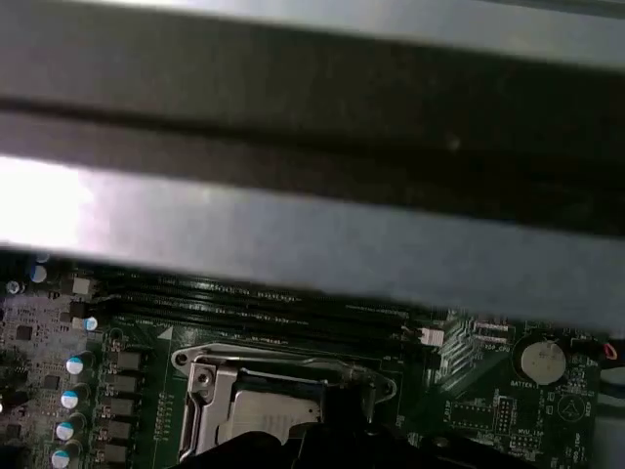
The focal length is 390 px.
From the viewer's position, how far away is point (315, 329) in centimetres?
17.4

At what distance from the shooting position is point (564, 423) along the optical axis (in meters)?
0.174

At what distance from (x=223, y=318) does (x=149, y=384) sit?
4.6 cm

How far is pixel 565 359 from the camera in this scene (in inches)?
6.86

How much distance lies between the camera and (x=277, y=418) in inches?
6.58

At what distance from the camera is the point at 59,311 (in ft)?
0.583

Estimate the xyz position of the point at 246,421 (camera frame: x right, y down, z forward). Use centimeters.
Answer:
(-2.8, 7.9, 16.8)

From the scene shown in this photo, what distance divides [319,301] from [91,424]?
120 millimetres

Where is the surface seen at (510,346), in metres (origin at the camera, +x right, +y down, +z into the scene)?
(0.091, 0.048, 0.175)

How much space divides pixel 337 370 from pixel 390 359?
0.024 m

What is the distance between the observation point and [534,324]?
0.172 meters

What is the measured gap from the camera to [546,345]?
0.553 feet

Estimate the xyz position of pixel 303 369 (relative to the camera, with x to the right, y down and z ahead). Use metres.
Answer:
(-0.004, 0.058, 0.173)

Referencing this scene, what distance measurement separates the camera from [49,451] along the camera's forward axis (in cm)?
17.6

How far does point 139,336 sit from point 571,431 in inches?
7.95

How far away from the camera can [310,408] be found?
6.58 inches

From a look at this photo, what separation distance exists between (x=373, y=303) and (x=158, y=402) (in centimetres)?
10.8

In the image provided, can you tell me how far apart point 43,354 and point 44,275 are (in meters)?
0.038
